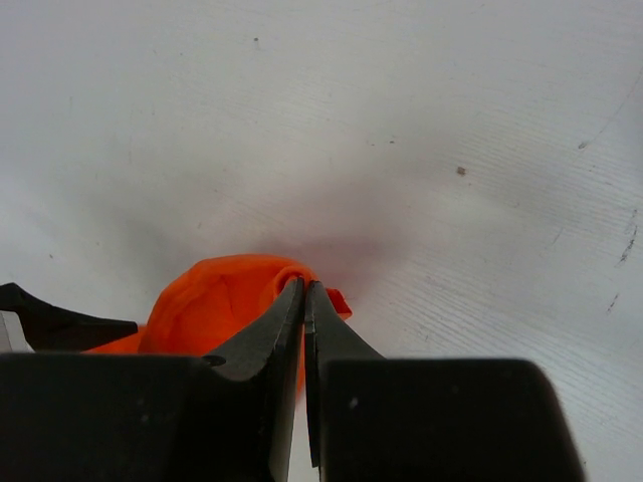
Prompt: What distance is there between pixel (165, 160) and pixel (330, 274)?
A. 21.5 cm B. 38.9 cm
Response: A. 21.5 cm

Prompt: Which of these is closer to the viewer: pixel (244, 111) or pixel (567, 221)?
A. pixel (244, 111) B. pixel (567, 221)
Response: B. pixel (567, 221)

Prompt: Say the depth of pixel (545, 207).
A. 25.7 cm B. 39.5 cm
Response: A. 25.7 cm

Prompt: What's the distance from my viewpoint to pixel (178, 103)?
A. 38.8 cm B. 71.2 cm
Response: A. 38.8 cm

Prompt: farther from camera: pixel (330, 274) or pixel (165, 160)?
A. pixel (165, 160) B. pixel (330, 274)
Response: A. pixel (165, 160)

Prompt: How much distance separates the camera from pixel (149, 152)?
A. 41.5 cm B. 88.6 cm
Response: A. 41.5 cm

